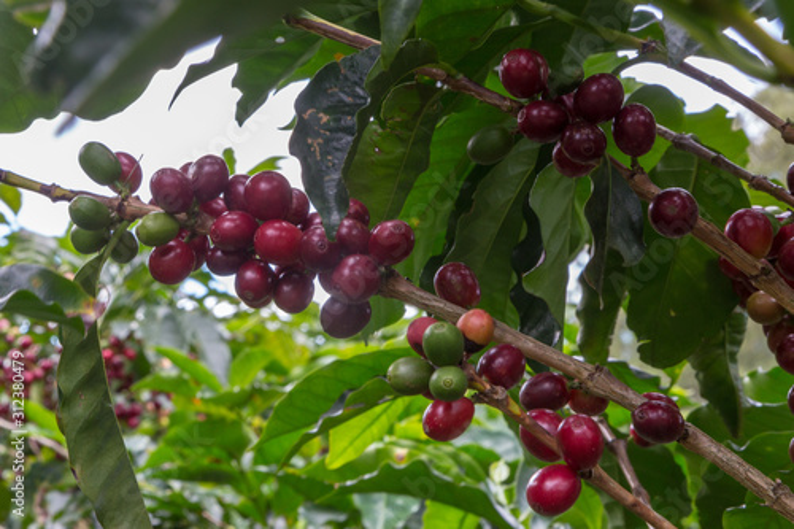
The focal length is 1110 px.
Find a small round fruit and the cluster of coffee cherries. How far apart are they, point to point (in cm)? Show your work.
Small round fruit: at (553, 490), depth ≈ 31.6 cm
Cluster of coffee cherries: at (575, 113), depth ≈ 33.0 cm
Difference across the image ≈ 11.0 cm
Depth difference = 33.0 - 31.6 = 1.4 cm
Total distance = sqrt(difference across the image^2 + depth difference^2) = sqrt(11.0^2 + 1.4^2) = 11.1 cm
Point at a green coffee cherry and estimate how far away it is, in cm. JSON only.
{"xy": [410, 375], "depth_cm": 31.5}
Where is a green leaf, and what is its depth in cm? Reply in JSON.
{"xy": [96, 434], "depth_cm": 34.0}
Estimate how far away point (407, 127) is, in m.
0.342
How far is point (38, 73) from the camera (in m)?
0.196
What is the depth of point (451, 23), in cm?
33.9
